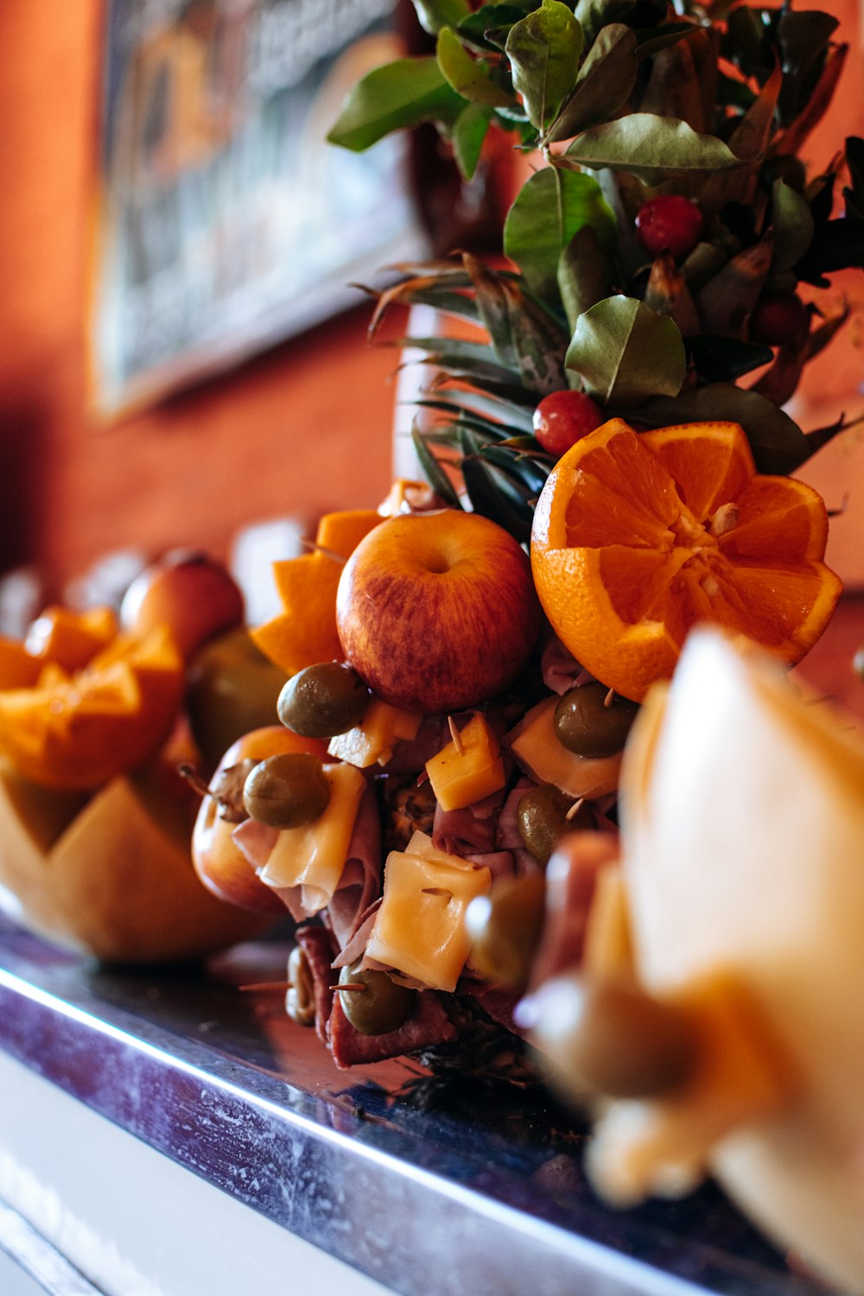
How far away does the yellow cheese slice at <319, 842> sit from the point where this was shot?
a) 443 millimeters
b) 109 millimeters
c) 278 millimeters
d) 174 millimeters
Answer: a)
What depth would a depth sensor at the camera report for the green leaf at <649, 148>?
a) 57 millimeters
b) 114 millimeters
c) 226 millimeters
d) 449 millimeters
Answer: d)
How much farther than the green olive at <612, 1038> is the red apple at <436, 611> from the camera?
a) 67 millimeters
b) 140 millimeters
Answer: b)
